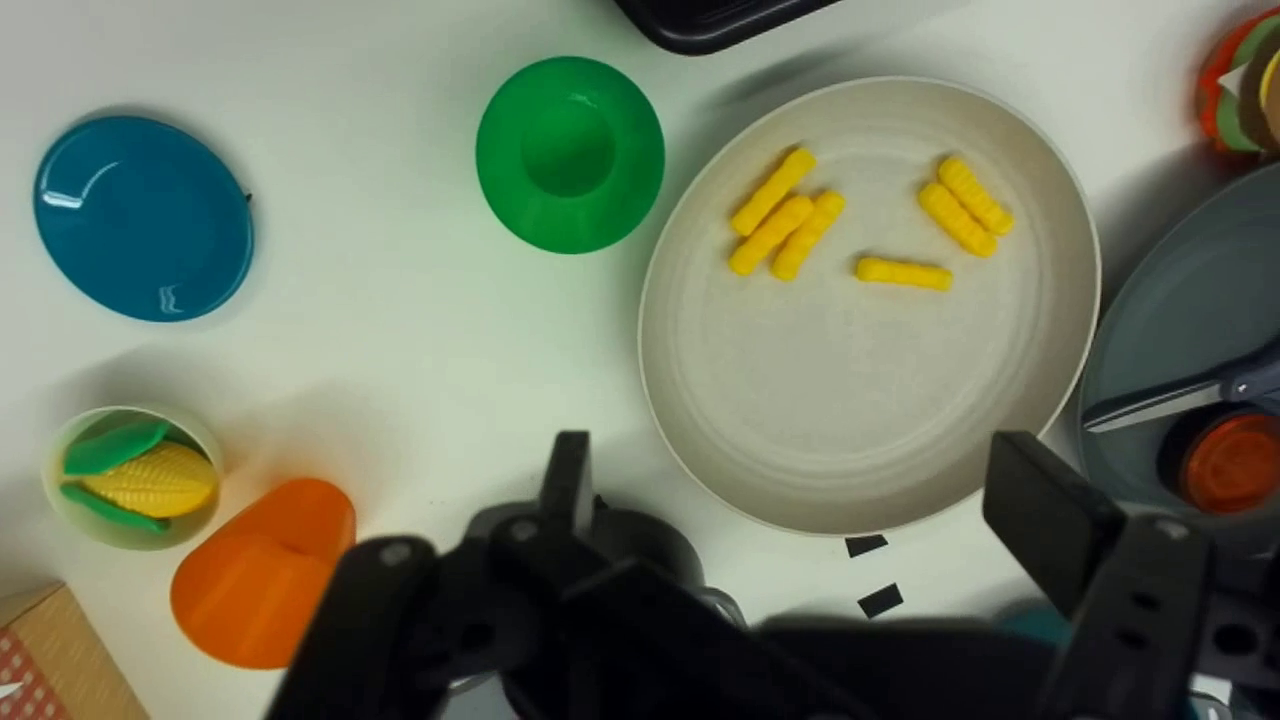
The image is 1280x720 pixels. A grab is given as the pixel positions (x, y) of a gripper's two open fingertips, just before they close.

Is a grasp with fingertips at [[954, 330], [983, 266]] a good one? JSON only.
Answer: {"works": false, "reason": "misses"}

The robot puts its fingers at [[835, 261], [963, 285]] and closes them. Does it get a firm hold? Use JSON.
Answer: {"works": true}

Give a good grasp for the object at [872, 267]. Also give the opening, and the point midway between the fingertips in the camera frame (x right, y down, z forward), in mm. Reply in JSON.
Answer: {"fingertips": [[893, 300], [908, 241]], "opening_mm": 33, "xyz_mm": [143, -51, 408]}

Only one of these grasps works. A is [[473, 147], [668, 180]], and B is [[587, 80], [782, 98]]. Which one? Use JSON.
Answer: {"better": "A", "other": "finger_hits_object"}

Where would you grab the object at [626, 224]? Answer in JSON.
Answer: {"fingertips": [[472, 156], [670, 155]]}

